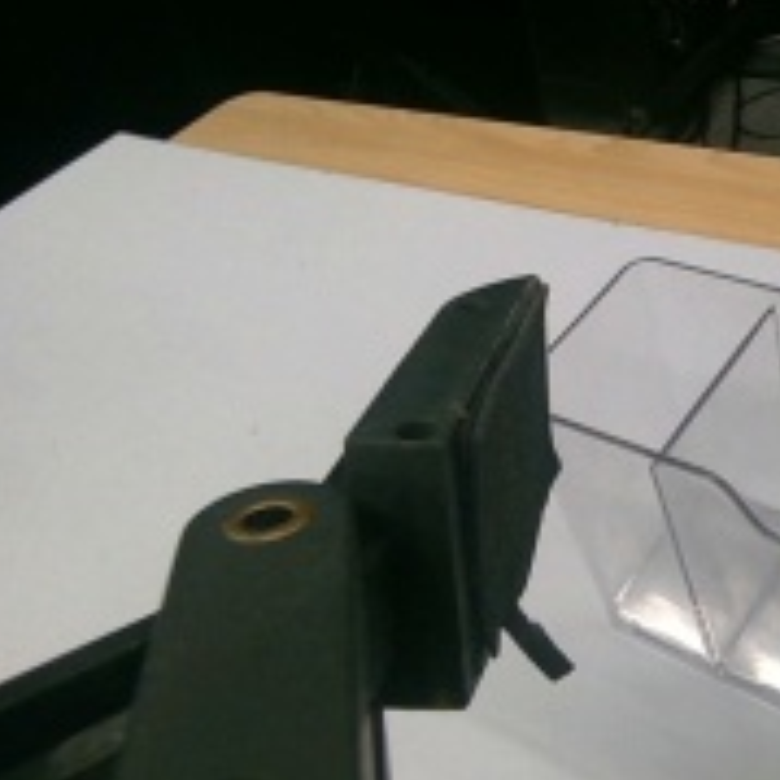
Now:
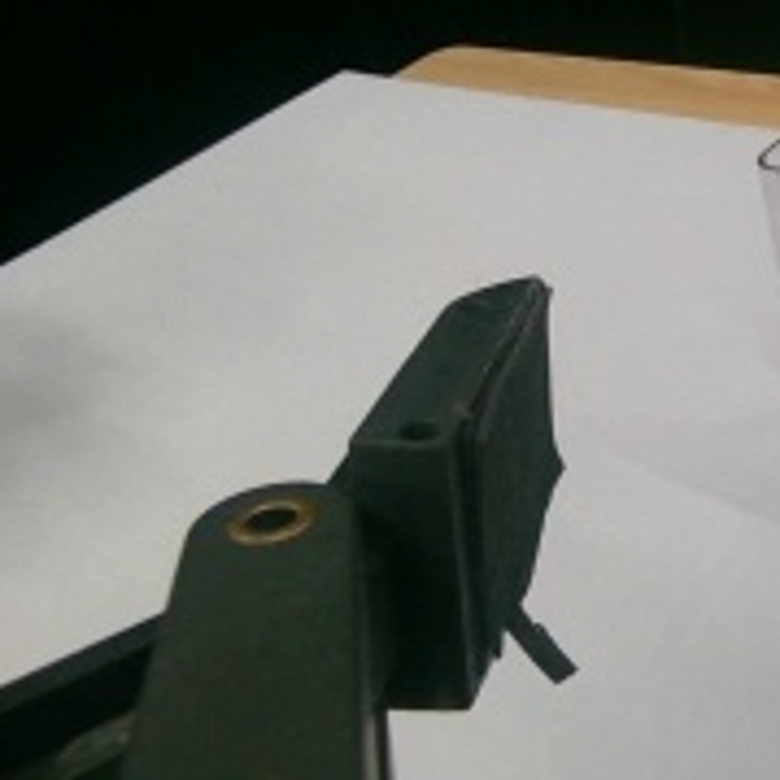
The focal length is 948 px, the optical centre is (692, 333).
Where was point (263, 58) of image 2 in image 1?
[58, 76]
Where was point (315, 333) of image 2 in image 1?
[62, 507]
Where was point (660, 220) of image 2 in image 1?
hidden
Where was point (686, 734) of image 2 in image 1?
out of view
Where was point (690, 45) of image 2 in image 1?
[540, 37]
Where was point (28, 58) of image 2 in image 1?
out of view
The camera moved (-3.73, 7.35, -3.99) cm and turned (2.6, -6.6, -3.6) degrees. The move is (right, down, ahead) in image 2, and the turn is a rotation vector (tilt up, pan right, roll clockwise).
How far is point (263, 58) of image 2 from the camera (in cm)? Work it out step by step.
Match in image 1: (58, 76)
Lens distortion: too large to triangulate
Depth by eye: about 132.7 cm
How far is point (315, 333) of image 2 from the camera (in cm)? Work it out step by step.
Match in image 1: (62, 507)
Lens distortion: small
Without the rotation = (62, 507) rotated by (-2.6, 6.6, 3.6) degrees = (194, 504)
Parallax in y = 504 - 333 = 171 px
Pixels from centre = 504 - 333 = 171 px
Depth = (focal length * move down - pixels from centre * move ahead) / parallax = (948 * 7.35 - 171 * (-3.99)) / 171 = (6967.8 - (-682.29)) / 171 = 7650.09 / 171 = 44.7 cm
